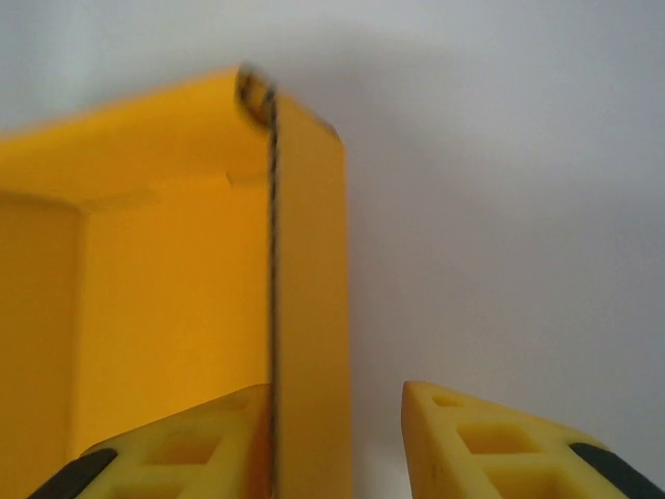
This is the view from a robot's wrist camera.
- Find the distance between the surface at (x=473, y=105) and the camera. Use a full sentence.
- The surface at (x=473, y=105) lies at roughly 10.9 centimeters from the camera.
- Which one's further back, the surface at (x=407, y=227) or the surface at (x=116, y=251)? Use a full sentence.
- Comparing how far the surface at (x=407, y=227) and the surface at (x=116, y=251) are from the camera, the farther is the surface at (x=116, y=251).
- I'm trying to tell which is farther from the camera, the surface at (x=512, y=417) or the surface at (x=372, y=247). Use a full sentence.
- Looking at the surface at (x=512, y=417) and the surface at (x=372, y=247), the one further back is the surface at (x=372, y=247).
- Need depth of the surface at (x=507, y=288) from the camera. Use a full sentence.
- The camera sees the surface at (x=507, y=288) at a depth of 10.1 centimeters.
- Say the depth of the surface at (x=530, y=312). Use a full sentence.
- Measured from the camera, the surface at (x=530, y=312) is 9.9 centimeters away.
